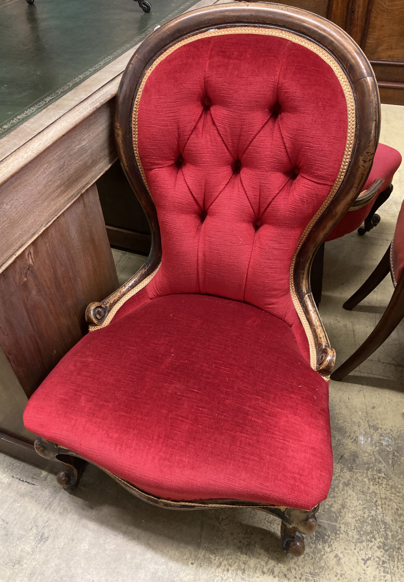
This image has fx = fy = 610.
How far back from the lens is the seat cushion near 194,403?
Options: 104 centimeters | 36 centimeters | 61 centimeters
104 centimeters
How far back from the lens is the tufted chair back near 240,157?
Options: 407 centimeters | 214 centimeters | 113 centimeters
113 centimeters
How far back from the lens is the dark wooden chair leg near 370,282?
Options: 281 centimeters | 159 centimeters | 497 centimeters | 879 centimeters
159 centimeters
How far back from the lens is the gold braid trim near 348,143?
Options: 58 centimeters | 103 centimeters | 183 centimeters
103 centimeters
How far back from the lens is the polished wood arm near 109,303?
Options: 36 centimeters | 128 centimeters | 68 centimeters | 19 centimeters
128 centimeters
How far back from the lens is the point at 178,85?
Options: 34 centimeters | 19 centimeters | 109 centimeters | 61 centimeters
109 centimeters
